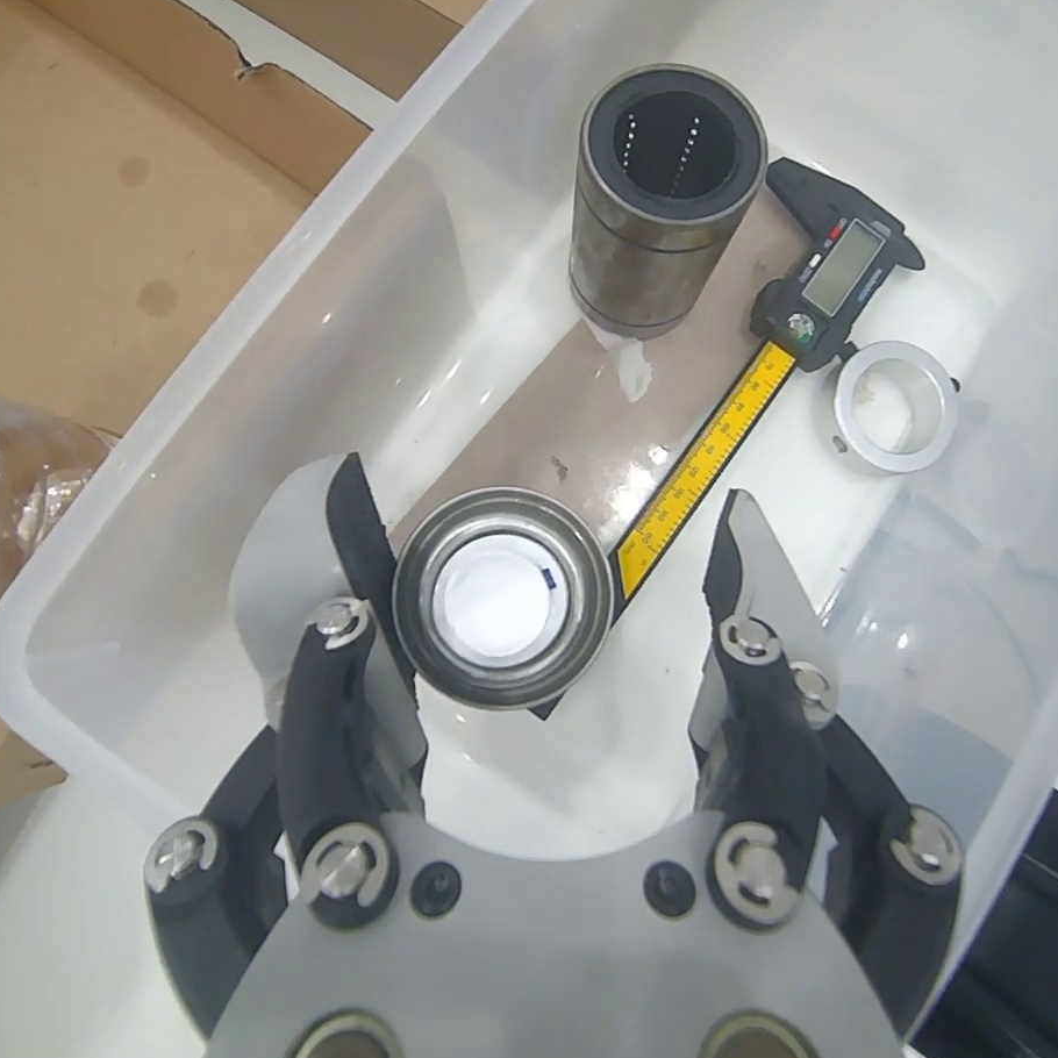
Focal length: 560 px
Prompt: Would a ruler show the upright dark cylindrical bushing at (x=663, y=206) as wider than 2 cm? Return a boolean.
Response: True

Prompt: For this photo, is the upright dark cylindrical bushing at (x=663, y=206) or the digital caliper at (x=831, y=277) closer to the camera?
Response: The upright dark cylindrical bushing.

